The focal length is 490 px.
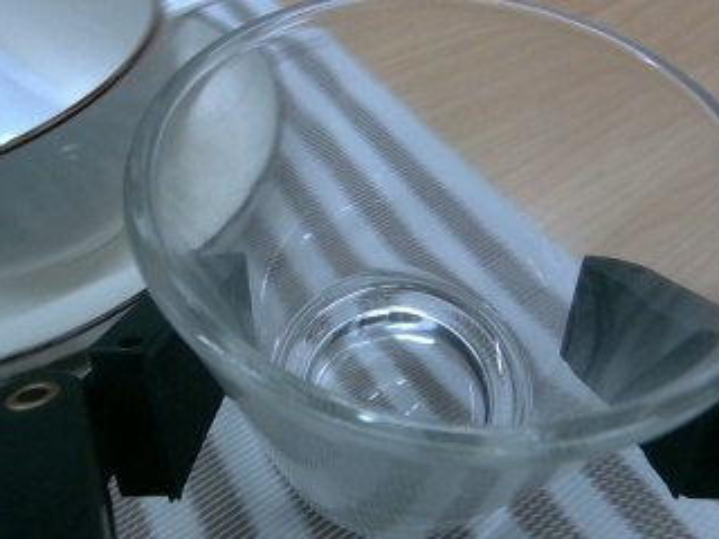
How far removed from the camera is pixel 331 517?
4.25 inches

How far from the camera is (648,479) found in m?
0.13

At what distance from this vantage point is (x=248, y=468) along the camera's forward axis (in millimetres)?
137

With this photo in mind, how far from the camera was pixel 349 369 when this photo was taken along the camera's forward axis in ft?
0.45

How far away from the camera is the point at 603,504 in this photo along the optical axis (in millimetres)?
126

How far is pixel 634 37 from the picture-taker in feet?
0.77

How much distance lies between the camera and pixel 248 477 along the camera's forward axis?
0.14 meters

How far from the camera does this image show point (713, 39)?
0.760 feet

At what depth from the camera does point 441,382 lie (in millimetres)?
132
